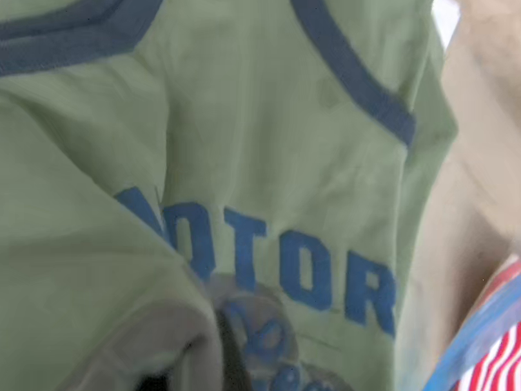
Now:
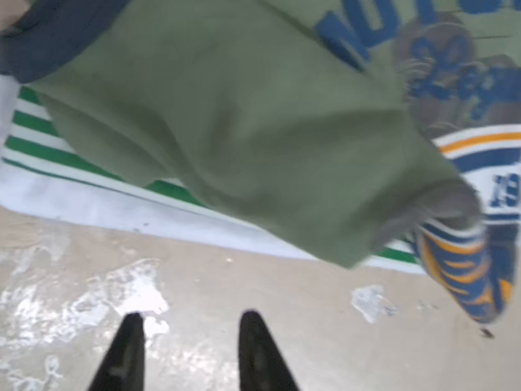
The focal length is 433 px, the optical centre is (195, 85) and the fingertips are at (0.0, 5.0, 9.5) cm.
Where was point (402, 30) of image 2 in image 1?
[215, 277]
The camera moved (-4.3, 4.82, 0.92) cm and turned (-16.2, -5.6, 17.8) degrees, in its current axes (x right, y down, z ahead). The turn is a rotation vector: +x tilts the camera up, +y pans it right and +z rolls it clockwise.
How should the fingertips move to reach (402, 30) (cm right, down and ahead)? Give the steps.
Same point in image 1: (215, 277)
Lens distortion: small, but non-square pixels can throw off triangulation
Estimated depth: about 18.7 cm
Right of the camera: about 9.0 cm
Down from the camera: about -2.2 cm
From the fingertips = (right, down, depth) - fingertips = (9.0, -2.2, 18.7) - (0.0, 5.0, 9.5) = (9.0, -7.2, 9.2) cm
If I closed now, would that point be between the fingertips? no
